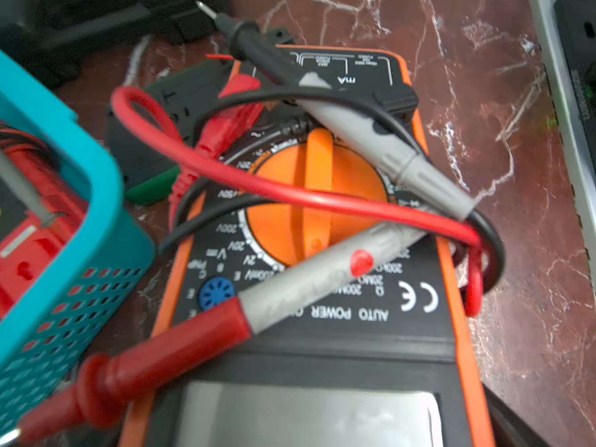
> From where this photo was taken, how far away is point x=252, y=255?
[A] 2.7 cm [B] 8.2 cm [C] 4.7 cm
B
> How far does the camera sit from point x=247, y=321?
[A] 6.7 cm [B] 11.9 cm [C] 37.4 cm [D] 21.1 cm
A
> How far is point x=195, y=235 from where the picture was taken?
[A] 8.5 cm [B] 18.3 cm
A
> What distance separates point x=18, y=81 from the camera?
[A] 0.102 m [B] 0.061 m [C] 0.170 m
C
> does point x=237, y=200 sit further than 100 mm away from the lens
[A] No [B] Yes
A
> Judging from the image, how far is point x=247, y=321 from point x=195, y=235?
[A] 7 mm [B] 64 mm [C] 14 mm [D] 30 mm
D
